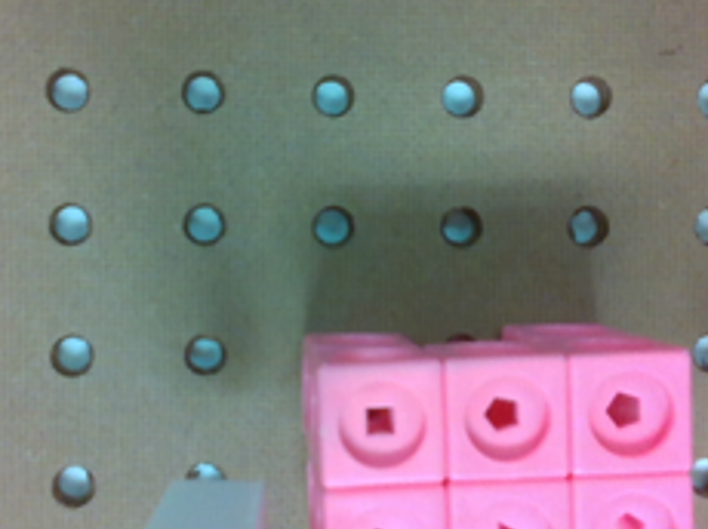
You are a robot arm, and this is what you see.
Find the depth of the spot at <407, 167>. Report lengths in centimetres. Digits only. 18.5
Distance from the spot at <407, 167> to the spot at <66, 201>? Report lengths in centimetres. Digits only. 6.6
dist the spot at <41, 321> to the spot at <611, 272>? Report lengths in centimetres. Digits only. 11.2
